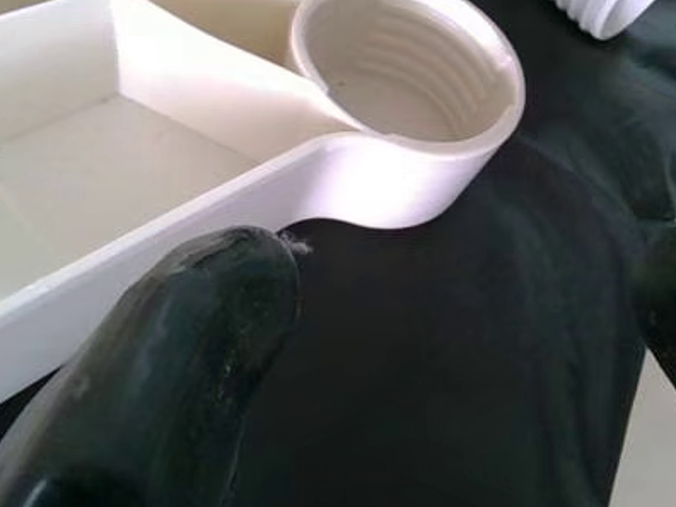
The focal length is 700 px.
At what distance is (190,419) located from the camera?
0.068 metres

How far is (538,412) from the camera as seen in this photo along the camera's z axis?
16.6 centimetres

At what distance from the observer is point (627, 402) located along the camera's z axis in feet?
0.615

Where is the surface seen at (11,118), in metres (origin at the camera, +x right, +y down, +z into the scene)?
(-0.067, -0.028, 0.148)

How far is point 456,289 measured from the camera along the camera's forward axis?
172 mm

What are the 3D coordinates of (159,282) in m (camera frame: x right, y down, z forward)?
(-0.019, 0.003, 0.075)

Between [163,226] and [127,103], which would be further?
[127,103]

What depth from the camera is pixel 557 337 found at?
178 mm

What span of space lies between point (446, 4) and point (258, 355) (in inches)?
4.61

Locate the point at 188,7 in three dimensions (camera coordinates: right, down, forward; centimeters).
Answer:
(-3.3, -5.5, 15.6)

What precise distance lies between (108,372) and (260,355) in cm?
2.8

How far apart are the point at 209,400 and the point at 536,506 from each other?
0.376 feet

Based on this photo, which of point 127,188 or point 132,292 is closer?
point 132,292

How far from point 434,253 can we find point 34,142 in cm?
9.4

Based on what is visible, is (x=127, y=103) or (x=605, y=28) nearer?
(x=127, y=103)

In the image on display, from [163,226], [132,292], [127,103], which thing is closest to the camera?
[132,292]

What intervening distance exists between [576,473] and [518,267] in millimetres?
54

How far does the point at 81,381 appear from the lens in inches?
2.51

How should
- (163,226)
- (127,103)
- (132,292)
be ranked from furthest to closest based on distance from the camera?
(127,103) → (163,226) → (132,292)

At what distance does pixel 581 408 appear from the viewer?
6.87 inches

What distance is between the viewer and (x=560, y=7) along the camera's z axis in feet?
0.759

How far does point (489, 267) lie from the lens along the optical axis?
0.585 ft

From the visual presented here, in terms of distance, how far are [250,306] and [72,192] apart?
0.265 feet
